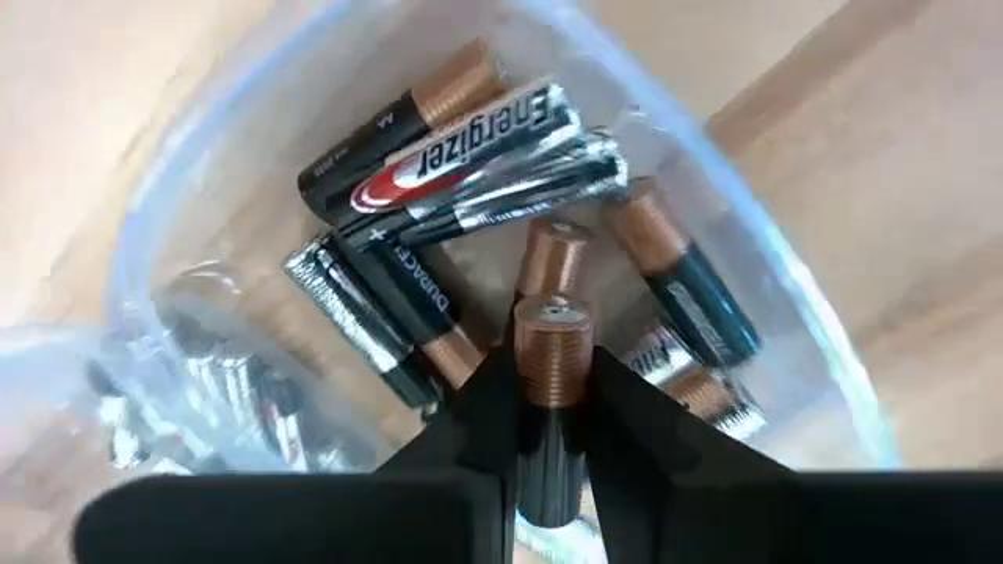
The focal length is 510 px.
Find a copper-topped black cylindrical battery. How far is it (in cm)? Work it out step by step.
Pixel: (461, 85)
Edge pixels: (305, 201), (494, 59)
Size in pixels = sqrt((494 - 305)**2 + (201 - 59)**2) = 236 px
Real size ~ 5.4 cm
Distance from the camera = focal length * real size / size in pixels = 510 * 5.4 / 236 = 11.7 cm
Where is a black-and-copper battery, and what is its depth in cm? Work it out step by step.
Pixel: (552, 315)
Edge pixels: (554, 295), (554, 527)
Size in pixels = 527 - 295 = 232 px
Real size ~ 4.4 cm
Distance from the camera = focal length * real size / size in pixels = 510 * 4.4 / 232 = 9.7 cm
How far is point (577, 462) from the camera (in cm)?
9.1
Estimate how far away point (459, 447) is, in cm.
6.4
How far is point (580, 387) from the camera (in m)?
0.09
